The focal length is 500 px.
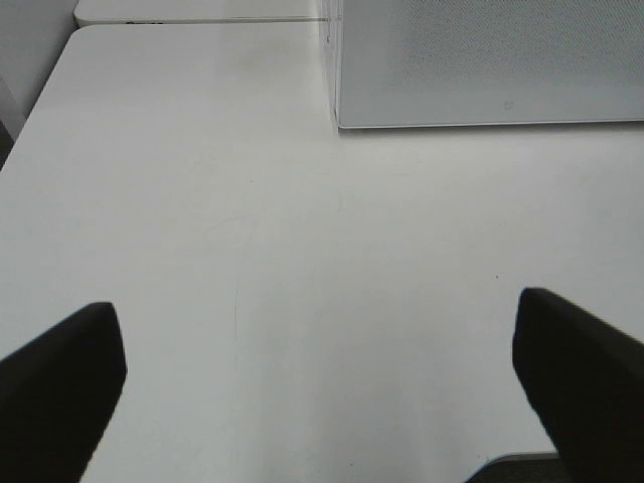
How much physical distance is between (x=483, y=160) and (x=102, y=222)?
38.3cm

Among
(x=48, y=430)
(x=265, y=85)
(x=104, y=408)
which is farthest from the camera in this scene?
(x=265, y=85)

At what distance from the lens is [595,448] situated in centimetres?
9.3

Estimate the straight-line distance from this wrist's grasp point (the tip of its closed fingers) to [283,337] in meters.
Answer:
0.279

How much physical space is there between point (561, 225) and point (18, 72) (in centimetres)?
61.4

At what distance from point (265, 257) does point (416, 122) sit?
0.223m

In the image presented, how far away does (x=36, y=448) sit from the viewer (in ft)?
0.286

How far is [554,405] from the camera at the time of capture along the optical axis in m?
0.106

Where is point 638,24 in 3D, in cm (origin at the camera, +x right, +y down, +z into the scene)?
(29.0, -17.7, 45.5)

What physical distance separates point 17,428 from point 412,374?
0.323m

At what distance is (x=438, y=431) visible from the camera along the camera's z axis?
34.5 centimetres

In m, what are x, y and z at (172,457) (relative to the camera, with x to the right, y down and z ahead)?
(-0.099, 0.159, 0.335)

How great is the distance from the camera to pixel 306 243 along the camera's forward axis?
0.452 meters

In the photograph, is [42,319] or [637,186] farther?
[637,186]

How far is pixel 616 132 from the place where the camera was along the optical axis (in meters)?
0.543

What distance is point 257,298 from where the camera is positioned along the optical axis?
0.415m

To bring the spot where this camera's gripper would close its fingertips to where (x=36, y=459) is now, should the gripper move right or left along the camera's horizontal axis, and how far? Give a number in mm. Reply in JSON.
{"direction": "left", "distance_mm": 49}

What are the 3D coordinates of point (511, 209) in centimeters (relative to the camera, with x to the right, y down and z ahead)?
(18.2, -0.9, 47.4)

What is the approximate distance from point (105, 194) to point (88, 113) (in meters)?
0.141

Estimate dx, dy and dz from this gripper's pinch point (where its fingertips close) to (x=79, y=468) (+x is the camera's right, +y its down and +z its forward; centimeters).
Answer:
(-4.9, 1.9, -1.9)

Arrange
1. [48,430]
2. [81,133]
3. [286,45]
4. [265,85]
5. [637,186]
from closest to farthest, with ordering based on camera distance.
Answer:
[48,430] → [637,186] → [81,133] → [265,85] → [286,45]

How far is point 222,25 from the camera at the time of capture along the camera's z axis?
27.59 inches

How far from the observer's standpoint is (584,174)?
1.649ft

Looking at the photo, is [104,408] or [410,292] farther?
[410,292]

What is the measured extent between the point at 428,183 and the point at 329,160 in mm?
105

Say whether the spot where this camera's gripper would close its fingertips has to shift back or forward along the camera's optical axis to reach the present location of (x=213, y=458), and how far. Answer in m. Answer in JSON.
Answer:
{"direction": "forward", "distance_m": 0.214}

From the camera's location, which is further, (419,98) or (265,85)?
(265,85)
